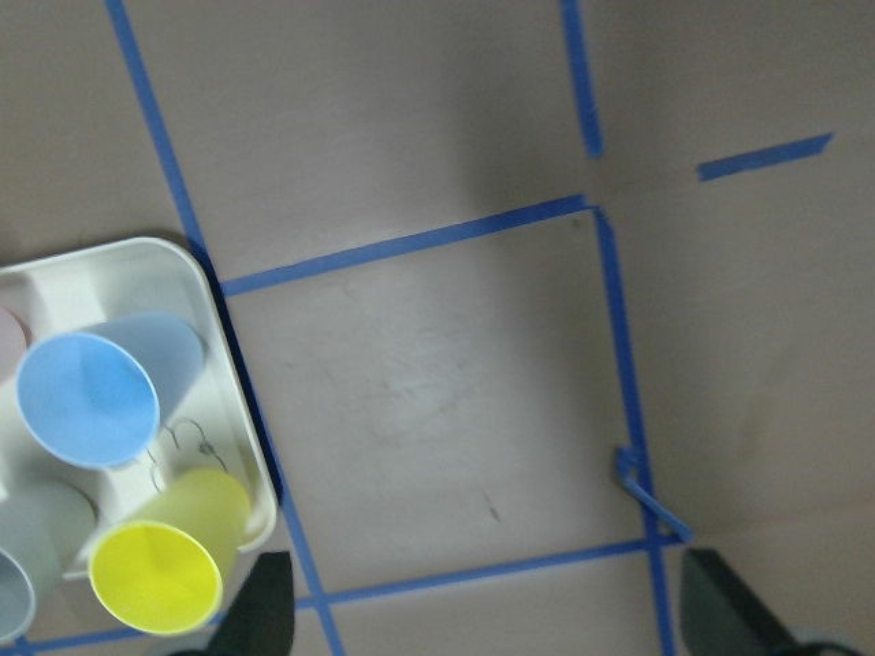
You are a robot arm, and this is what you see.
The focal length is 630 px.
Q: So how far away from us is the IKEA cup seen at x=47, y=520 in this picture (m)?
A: 0.393 m
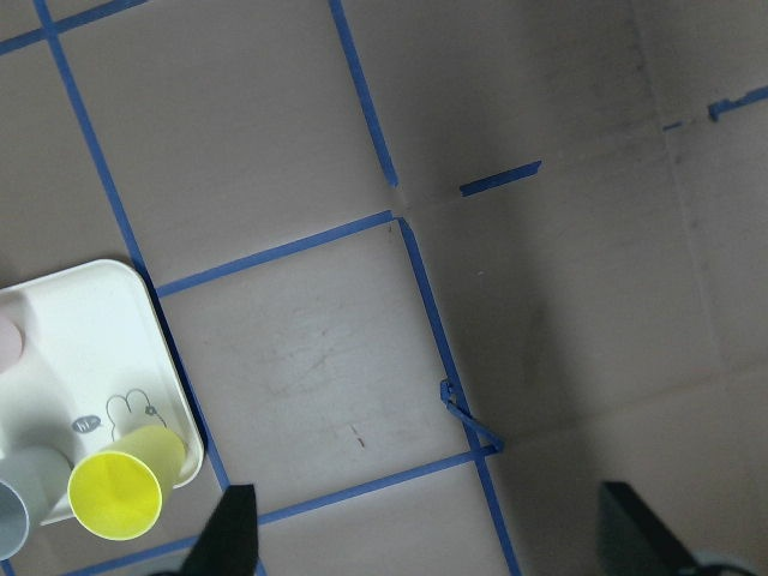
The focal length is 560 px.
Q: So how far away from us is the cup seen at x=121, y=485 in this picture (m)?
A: 0.478 m
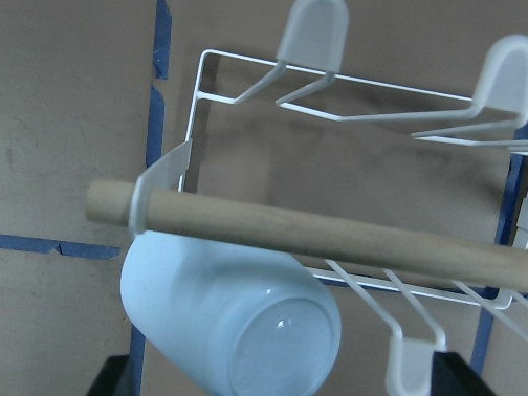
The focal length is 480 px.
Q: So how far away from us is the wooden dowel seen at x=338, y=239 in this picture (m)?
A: 0.147 m
